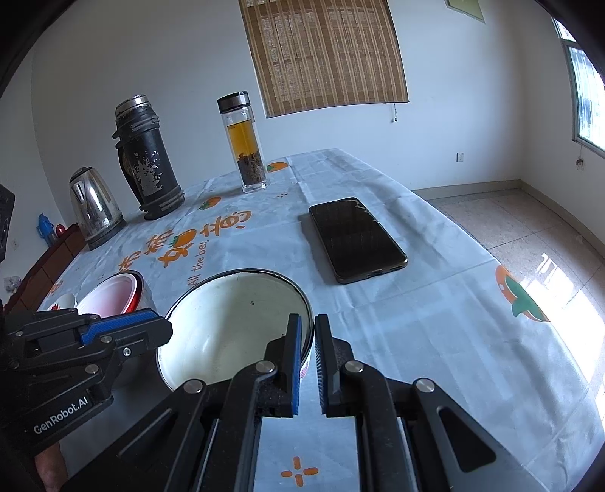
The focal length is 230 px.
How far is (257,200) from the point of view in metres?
0.425

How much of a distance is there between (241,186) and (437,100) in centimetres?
203.5

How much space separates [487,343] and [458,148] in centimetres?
237.4

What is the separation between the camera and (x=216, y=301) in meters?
0.169

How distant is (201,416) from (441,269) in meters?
0.223

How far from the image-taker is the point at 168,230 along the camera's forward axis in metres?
0.416

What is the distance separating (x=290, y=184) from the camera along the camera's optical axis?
0.463 metres

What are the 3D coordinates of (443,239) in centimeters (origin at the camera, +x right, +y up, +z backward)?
(15.9, 2.4, -23.2)

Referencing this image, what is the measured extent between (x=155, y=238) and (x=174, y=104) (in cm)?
161.1

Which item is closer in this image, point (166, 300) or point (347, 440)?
point (347, 440)

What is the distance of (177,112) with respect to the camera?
1.315 meters

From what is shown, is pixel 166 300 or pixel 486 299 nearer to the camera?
pixel 486 299

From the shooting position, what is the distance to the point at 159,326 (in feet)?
0.396

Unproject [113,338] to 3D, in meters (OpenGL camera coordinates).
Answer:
(-0.102, -0.041, -0.087)

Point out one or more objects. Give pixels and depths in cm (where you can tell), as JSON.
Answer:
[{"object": "black phone", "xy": [356, 238], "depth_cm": 25.5}, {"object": "steel kettle", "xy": [95, 208]}, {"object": "black thermos", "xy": [146, 159], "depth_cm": 42.4}, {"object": "glass tea bottle", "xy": [246, 144]}, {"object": "bowl", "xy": [235, 322], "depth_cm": 16.9}]

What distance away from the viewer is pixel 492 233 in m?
1.425

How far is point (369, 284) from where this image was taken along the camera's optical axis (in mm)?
207

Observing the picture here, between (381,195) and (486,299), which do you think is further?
(381,195)
